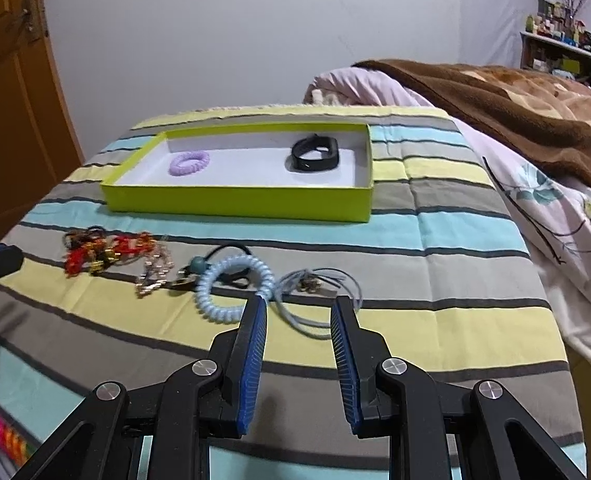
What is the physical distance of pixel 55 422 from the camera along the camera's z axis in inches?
5.26

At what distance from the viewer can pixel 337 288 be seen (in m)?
0.215

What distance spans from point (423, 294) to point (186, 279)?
16.5 cm

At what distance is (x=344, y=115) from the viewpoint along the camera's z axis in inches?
18.42

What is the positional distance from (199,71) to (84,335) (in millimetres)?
1322

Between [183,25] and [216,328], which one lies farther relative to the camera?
[183,25]

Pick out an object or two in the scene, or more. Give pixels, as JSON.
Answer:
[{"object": "brown blanket", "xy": [585, 137]}]

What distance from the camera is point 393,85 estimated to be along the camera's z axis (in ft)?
2.043

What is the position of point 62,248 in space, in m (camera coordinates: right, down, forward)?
(-0.245, 0.012, 0.273)

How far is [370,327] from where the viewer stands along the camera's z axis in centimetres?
18.8

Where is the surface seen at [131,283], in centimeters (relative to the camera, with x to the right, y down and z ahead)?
(-13.2, 3.6, 23.3)

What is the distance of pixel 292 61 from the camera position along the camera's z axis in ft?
4.286

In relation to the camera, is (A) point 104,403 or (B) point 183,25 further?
(B) point 183,25

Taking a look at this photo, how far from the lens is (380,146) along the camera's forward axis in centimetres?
37.6

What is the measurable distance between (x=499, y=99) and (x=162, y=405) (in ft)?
2.510

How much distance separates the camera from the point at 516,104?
0.525 metres

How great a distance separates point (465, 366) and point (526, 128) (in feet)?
1.953

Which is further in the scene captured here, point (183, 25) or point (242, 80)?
point (242, 80)
